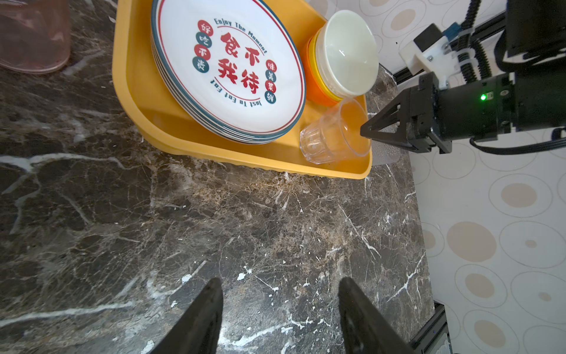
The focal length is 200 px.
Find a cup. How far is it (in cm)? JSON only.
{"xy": [333, 142], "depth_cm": 28.0}
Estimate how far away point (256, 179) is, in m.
0.281
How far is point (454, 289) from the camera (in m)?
0.595
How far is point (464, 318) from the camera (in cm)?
57.4
